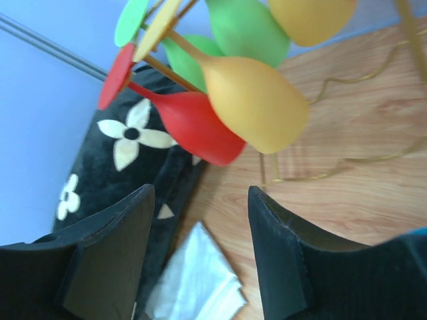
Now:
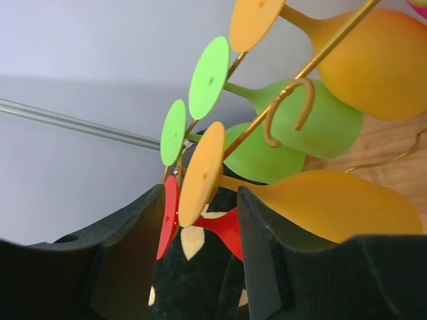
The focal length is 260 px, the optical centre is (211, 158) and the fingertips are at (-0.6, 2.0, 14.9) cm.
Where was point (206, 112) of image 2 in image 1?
out of view
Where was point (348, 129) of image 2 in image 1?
[277, 50]
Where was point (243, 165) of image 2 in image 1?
[188, 68]
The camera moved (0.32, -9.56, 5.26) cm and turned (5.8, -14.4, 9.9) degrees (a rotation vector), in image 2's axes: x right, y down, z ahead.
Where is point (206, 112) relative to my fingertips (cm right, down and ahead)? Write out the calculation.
Match in image 1: out of view, so can't triangulate
Depth ≈ 22.0 cm
Right of the camera = (x − centre x) × depth ÷ focal length = (206 − 211) × 22.0 ÷ 260 = -0.4 cm
Down from the camera = (y − centre y) × depth ÷ focal length = (112 − 158) × 22.0 ÷ 260 = -3.9 cm
From the fingertips = (right, down, depth) − fingertips = (-0.4, -3.9, 22.0) − (-0.6, 2.0, 14.9) = (0.2, -5.9, 7.1) cm
Between the fingers? no
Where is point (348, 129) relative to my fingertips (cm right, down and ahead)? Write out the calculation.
Match in image 1: (277, 50)
Lens distortion: small
Corrected for the turn = (277, 50) rotated by (-5.8, 14.4, -9.9) degrees = (329, 56)
Parallax in y = 56 − 129 = -73 px
Pixels from centre = 56 − 158 = -102 px
Depth = (focal length × move down − pixels from centre × move ahead) ÷ parallax = (260 × (-9.56) − (-102) × 5.26) ÷ (-73) = (-2485.6 − (-536.52)) ÷ (-73) = -1949.08 ÷ (-73) = 26.7 cm
Right of the camera = (x − centre x) × depth ÷ focal length = (348 − 211) × 26.7 ÷ 260 = 14.1 cm
Down from the camera = (y − centre y) × depth ÷ focal length = (129 − 158) × 26.7 ÷ 260 = -3.0 cm
From the fingertips = (right, down, depth) − fingertips = (14.1, -3.0, 26.7) − (-0.6, 2.0, 14.9) = (14.7, -5.0, 11.8) cm
Between the fingers? no
